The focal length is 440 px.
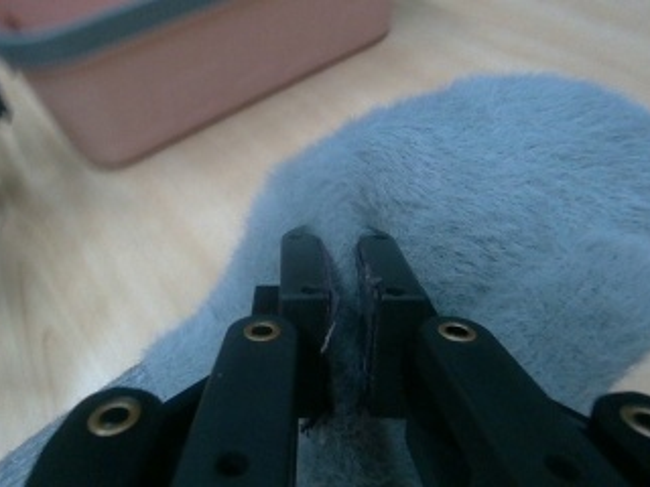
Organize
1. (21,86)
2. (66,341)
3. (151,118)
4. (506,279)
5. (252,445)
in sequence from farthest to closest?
(21,86), (151,118), (66,341), (506,279), (252,445)

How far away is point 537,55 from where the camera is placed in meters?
0.315

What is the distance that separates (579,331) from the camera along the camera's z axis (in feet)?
0.353

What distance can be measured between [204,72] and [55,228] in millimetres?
123

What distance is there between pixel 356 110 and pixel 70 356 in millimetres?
214

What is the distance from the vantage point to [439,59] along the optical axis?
31.7 centimetres

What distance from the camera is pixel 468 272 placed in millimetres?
111

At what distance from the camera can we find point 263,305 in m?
0.090

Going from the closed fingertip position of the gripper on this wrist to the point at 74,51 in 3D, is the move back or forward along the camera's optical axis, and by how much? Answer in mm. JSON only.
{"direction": "forward", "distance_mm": 83}

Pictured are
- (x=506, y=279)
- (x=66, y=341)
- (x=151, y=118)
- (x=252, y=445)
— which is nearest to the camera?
(x=252, y=445)

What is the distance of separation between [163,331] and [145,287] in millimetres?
28

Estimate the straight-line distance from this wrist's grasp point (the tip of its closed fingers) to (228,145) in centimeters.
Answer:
18.2

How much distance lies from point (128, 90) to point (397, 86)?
0.170 metres

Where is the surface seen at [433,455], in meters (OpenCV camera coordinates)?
(0.016, 0.032, 0.069)

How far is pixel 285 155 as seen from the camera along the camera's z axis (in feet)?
0.865

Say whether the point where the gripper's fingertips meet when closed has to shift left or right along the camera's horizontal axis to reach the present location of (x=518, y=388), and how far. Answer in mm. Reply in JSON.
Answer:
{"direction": "right", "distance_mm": 25}

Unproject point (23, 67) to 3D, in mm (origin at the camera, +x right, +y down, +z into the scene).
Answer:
(-144, -84, 199)

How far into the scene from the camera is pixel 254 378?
6.0cm

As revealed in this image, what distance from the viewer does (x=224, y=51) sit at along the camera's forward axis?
25.1 cm

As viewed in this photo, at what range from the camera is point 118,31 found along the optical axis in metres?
0.202

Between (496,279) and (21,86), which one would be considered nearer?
(496,279)

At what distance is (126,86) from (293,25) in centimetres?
10.9

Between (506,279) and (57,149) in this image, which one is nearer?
(506,279)

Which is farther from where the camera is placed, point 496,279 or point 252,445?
point 496,279

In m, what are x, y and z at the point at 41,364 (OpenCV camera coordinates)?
(-0.127, 0.054, 0.188)

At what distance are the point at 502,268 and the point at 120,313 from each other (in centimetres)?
17.0

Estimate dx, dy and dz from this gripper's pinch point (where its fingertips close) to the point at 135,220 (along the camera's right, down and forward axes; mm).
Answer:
(-105, -19, 124)
